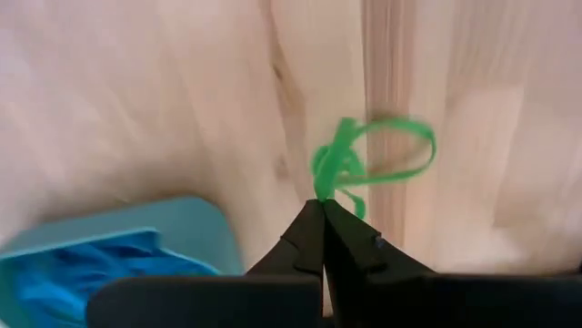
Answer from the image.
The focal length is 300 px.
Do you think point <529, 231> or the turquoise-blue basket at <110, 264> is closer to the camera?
The turquoise-blue basket at <110, 264>.
